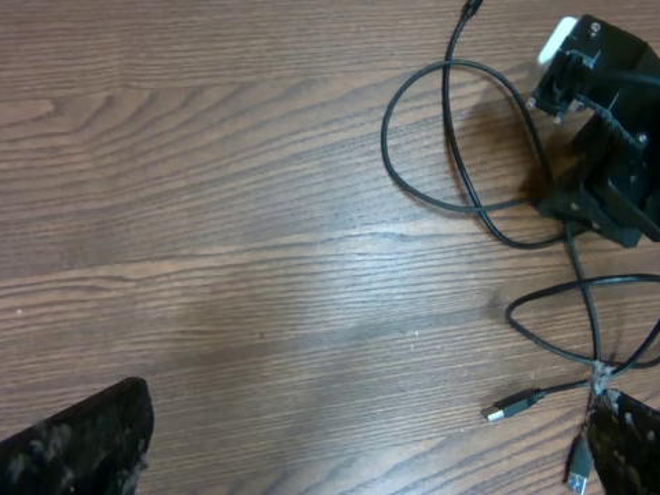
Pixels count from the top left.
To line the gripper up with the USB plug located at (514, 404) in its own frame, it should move 0.104m right and 0.183m down.
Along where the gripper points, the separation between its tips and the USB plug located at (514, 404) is 0.181m.
